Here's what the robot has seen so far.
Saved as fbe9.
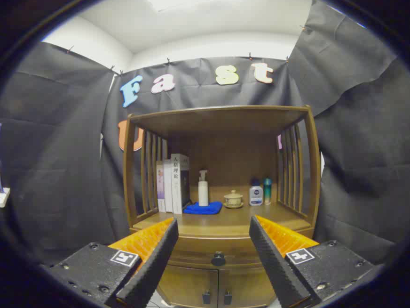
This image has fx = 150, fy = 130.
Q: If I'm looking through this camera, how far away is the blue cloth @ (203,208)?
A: 0.554 m.
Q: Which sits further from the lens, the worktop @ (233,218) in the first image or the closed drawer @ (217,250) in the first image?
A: The worktop.
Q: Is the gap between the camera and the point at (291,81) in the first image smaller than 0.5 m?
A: No.
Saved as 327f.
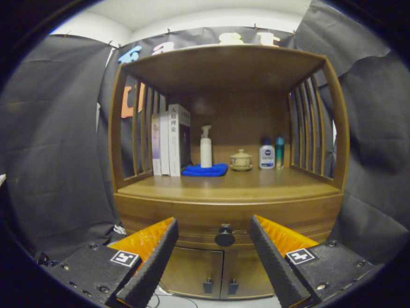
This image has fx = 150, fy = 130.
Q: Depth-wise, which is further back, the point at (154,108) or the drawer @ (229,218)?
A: The point at (154,108).
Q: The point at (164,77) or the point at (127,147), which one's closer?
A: The point at (164,77).
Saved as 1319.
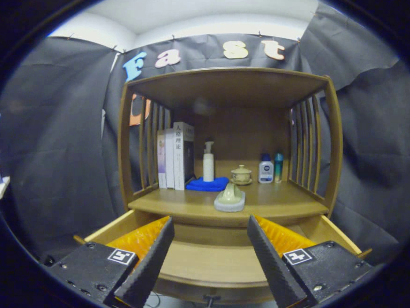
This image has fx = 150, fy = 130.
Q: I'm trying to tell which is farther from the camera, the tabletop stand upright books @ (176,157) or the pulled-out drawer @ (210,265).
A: The tabletop stand upright books.
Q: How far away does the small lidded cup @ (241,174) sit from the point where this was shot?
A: 0.557 m.
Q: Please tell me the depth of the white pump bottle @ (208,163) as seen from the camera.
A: 0.611 m.
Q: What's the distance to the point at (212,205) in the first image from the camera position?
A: 0.603 m.
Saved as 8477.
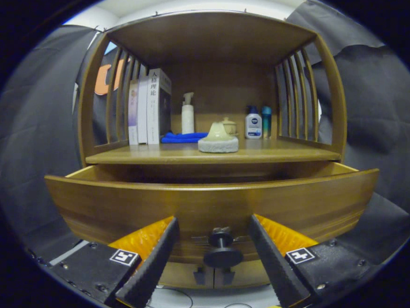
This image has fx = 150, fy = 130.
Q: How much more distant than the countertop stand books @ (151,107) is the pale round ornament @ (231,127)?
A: 0.084 m.
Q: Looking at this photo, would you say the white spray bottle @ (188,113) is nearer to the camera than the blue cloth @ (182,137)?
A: No.
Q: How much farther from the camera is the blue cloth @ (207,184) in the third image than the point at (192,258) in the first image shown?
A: 0.196 m.
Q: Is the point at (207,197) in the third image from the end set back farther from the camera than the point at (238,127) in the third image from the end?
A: No.
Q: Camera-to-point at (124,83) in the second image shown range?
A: 0.332 m.
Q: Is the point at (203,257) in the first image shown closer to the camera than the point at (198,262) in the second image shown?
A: No.
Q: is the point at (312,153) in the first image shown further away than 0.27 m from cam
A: Yes.
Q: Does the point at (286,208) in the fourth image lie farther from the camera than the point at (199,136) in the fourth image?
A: No.
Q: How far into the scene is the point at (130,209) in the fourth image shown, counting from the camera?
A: 0.146 m.
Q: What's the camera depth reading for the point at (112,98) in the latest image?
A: 0.315 m.
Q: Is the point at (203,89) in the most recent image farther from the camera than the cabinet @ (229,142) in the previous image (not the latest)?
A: No.
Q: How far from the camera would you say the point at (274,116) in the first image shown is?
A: 0.431 m.
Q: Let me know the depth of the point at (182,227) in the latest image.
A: 0.148 m.
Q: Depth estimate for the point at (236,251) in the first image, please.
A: 0.313 m.
